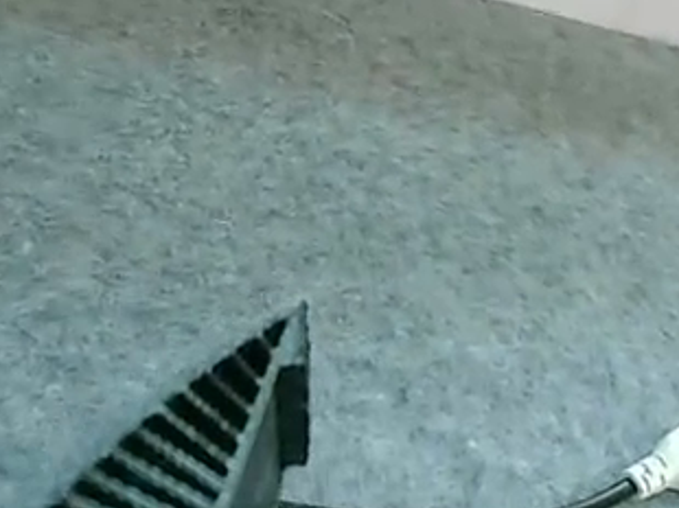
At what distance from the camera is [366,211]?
0.975 ft

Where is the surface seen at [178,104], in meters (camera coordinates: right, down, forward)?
(-0.048, -0.045, 0.294)

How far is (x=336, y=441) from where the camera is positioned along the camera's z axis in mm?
244

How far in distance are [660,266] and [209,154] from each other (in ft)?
0.52

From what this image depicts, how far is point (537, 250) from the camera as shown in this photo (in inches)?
12.47

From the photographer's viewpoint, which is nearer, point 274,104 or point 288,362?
point 288,362

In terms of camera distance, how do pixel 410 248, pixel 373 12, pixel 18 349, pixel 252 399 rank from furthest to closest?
pixel 373 12 → pixel 410 248 → pixel 18 349 → pixel 252 399

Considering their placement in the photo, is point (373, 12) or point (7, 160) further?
point (373, 12)

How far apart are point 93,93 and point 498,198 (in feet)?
0.44

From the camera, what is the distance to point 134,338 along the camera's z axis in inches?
9.42

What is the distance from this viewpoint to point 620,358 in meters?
0.30

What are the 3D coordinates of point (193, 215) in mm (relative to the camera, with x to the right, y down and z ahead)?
(-40, -10, 269)

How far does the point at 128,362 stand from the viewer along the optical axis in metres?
0.23

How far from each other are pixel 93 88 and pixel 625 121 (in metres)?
0.21

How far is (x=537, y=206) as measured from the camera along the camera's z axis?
33.1 centimetres

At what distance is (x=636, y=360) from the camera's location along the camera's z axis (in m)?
0.30

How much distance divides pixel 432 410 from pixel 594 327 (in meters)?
0.07

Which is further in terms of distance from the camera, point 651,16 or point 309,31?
point 651,16

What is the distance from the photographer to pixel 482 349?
0.920 feet

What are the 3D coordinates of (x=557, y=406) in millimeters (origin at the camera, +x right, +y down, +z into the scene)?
(61, 42, 279)

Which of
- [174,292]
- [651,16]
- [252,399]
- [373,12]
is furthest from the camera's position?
[651,16]
